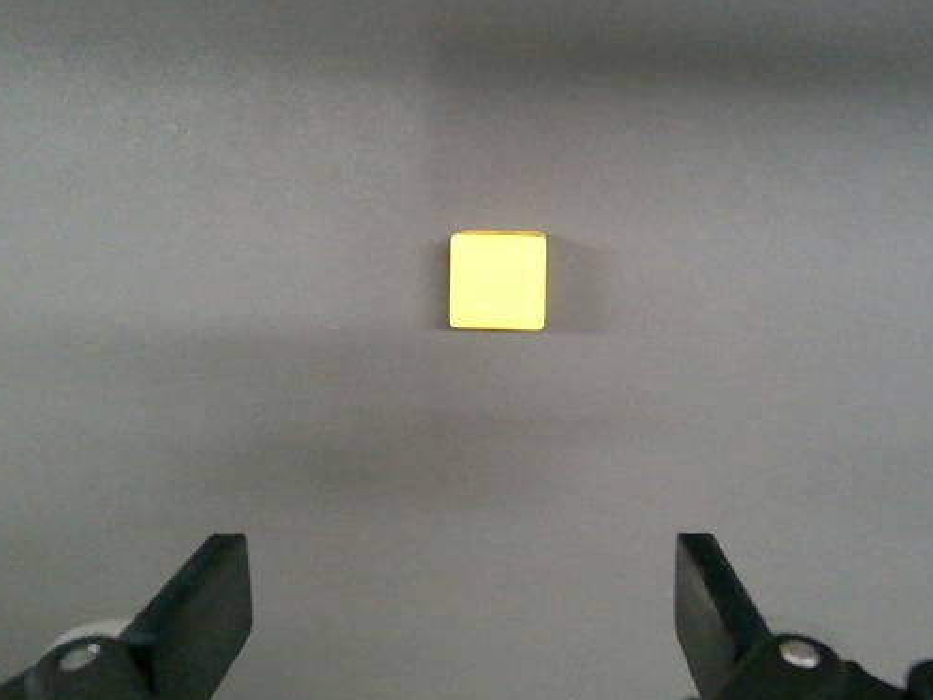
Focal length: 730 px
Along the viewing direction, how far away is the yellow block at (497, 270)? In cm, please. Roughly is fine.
I'd estimate 38 centimeters.
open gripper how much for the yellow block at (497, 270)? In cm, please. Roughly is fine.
Somewhere near 5 centimeters.
